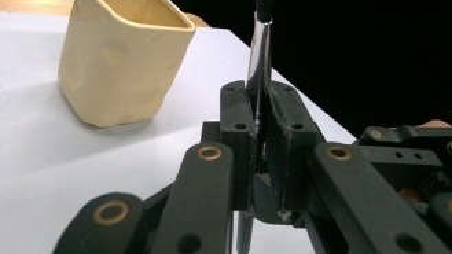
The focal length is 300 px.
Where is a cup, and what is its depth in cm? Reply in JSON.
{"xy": [131, 30], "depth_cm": 21.1}
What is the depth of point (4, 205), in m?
0.183
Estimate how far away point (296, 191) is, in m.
0.083
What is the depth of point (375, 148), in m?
0.137
